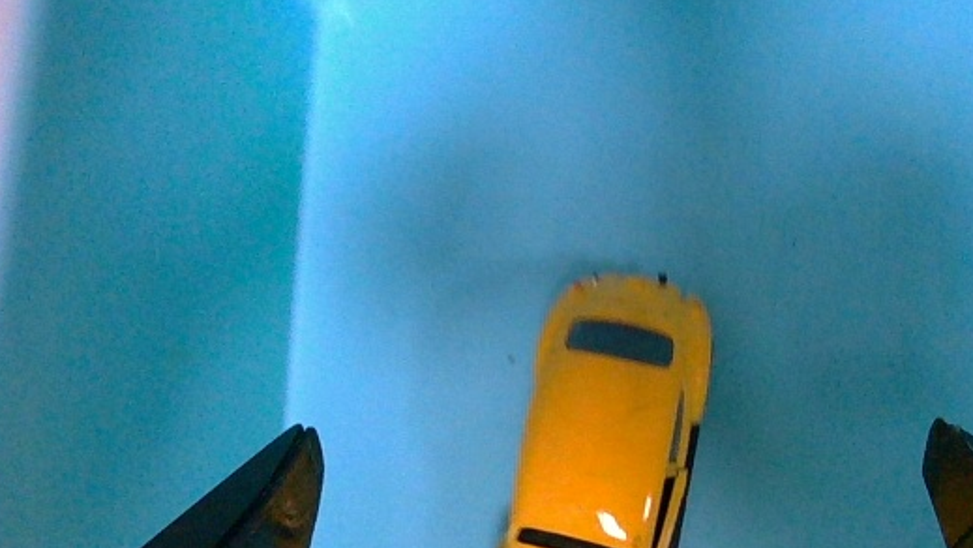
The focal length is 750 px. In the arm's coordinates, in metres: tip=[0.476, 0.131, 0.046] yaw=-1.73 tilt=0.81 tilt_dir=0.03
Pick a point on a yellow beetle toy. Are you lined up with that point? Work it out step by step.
Yellow beetle toy: at (602, 479)
Spot straight below the gripper: (638, 452)
Offset right in the image ≈ -0.008 m
Offset up in the image ≈ -0.006 m
Image right, in the arm's axes = (cos(yaw), sin(yaw)) = (cos(-1.73), sin(-1.73)) = (-0.159, -0.987)
Image up, in the arm's axes = (-sin(yaw), cos(yaw)) = (0.987, -0.159)
Move = offset right * image right + offset up * image up = -0.008 * (-0.159, -0.987) + (-0.006) * (0.987, -0.159) = (-0.005, 0.009) m
Goal = tip + move = (0.476, 0.131) + (-0.005, 0.009) = (0.471, 0.140) m
Length of the move = sqrt((-0.005)^2 + 0.009^2) = 0.010 m
Lined up (within 0.02 m)? 0.010 < 0.02, so yes
